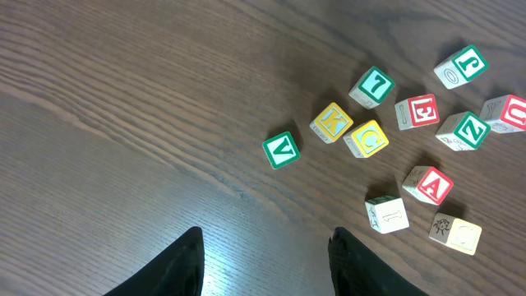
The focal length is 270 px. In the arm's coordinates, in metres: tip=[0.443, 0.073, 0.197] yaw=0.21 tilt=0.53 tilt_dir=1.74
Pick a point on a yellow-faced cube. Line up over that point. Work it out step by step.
Yellow-faced cube: pixel (366, 139)
Going straight down, the gripper lands at: (259, 193)
Error right in the image: about 0.107 m
Error up in the image: about 0.058 m
Image right, in the arm's axes = (cos(yaw), sin(yaw)) = (cos(0.21), sin(0.21)) = (0.978, 0.208)
Image up, in the arm's axes = (-sin(yaw), cos(yaw)) = (-0.208, 0.978)
Move = error right * image right + error up * image up = 0.107 * (0.978, 0.208) + 0.058 * (-0.208, 0.978) = (0.093, 0.079) m
Goal = tip + move = (0.443, 0.073) + (0.093, 0.079) = (0.536, 0.152) m
Length of the move = sqrt(0.093^2 + 0.079^2) = 0.122 m
Lined up already (within 0.02 m)? 0.122 >= 0.02, so no
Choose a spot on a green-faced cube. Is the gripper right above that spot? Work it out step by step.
Green-faced cube: pixel (280, 147)
Going straight down, the gripper lands at: (259, 193)
Error right in the image: about 0.020 m
Error up in the image: about 0.048 m
Image right, in the arm's axes = (cos(yaw), sin(yaw)) = (cos(0.21), sin(0.21)) = (0.978, 0.208)
Image up, in the arm's axes = (-sin(yaw), cos(yaw)) = (-0.208, 0.978)
Move = error right * image right + error up * image up = 0.020 * (0.978, 0.208) + 0.048 * (-0.208, 0.978) = (0.010, 0.051) m
Goal = tip + move = (0.443, 0.073) + (0.010, 0.051) = (0.453, 0.124) m
Length of the move = sqrt(0.010^2 + 0.051^2) = 0.052 m
Lined up (within 0.02 m)? 0.052 >= 0.02, so no
